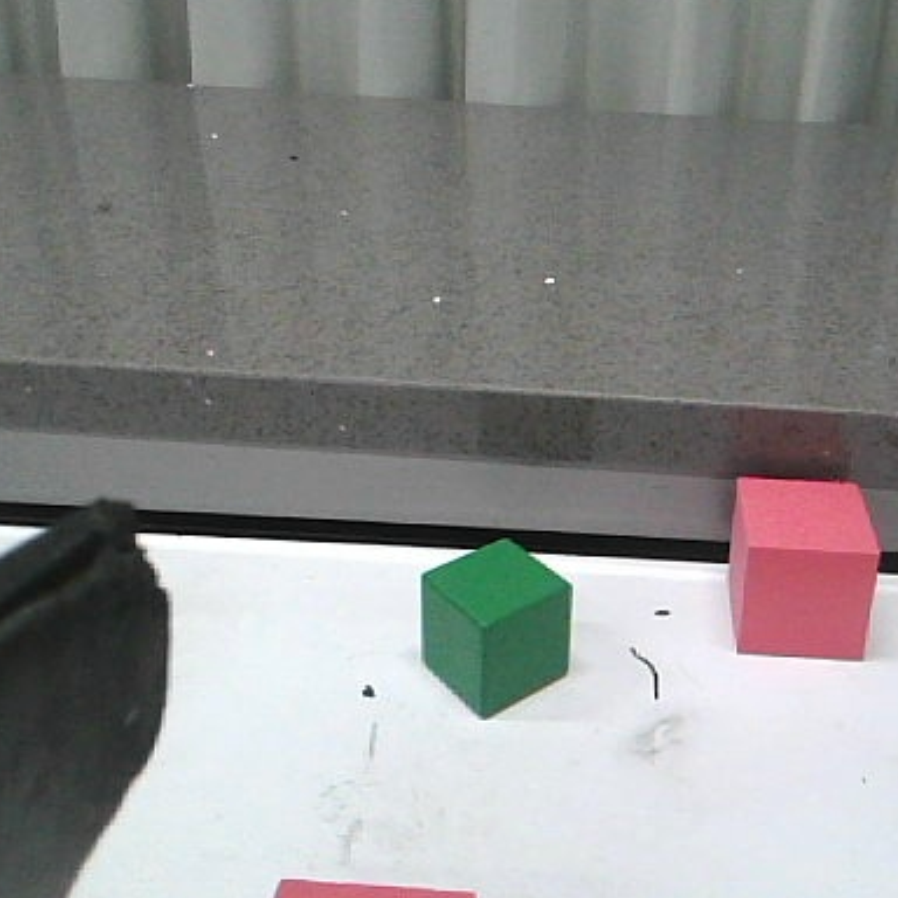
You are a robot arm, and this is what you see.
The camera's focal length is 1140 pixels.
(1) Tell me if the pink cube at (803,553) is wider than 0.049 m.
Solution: Yes.
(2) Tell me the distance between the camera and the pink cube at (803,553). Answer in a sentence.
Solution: In camera coordinates, the pink cube at (803,553) has a depth of 0.511 m.
